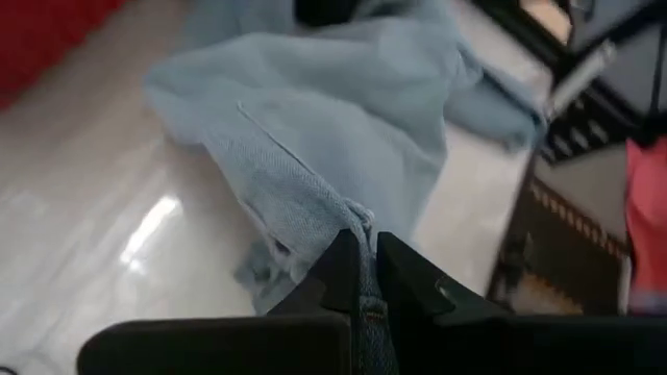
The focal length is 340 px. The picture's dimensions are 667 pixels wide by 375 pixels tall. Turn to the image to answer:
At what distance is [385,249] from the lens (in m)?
0.09

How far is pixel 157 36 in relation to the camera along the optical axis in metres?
0.42

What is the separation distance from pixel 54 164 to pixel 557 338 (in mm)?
446

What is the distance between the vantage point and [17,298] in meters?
0.31

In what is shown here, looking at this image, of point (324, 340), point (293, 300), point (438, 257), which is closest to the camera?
point (324, 340)

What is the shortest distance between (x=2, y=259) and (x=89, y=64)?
0.22 meters

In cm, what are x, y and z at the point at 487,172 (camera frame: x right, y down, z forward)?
(27.0, -3.3, 60.4)

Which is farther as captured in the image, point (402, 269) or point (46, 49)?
point (46, 49)

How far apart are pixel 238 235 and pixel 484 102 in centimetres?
46.2

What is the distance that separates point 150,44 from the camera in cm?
41.8

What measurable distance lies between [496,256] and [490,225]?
0.173 feet

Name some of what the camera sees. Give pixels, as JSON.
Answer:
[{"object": "light blue jeans", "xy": [334, 135]}]

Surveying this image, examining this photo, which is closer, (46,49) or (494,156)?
(46,49)

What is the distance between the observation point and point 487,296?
1.718ft

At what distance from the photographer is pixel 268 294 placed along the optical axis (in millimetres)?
381

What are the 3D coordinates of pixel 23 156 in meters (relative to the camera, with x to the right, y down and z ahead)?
(-0.316, -0.034, 0.337)

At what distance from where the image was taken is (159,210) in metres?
0.38

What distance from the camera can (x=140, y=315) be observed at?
0.34m
